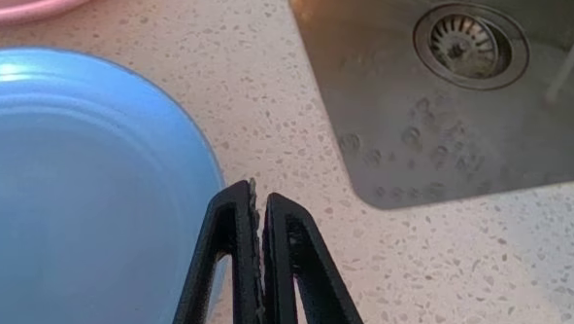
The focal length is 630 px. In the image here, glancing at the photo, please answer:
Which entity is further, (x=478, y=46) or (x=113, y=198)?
(x=478, y=46)

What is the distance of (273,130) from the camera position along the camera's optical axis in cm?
33.9

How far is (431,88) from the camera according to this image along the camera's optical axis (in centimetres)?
68.0

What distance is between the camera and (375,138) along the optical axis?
2.088ft

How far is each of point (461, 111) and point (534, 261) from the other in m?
0.371

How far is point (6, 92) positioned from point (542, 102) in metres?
0.543

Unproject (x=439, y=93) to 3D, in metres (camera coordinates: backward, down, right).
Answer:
(-0.678, -0.066, 0.150)

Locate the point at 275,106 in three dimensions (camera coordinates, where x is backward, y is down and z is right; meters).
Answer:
(-0.349, -0.029, -0.007)

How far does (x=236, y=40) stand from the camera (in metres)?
0.374

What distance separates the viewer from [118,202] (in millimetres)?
294

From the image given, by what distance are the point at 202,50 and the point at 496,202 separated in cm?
17.7

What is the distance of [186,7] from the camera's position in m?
0.385

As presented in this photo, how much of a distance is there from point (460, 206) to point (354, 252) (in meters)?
0.061

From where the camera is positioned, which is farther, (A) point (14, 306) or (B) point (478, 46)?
(B) point (478, 46)

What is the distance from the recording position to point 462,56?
70.9cm

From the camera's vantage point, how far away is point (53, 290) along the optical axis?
26.9cm

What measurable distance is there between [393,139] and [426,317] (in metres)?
0.360

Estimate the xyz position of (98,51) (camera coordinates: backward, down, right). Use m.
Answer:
(-0.356, -0.063, -0.107)

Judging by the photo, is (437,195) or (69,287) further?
(437,195)

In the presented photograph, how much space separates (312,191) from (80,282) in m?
0.121

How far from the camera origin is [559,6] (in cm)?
76.5
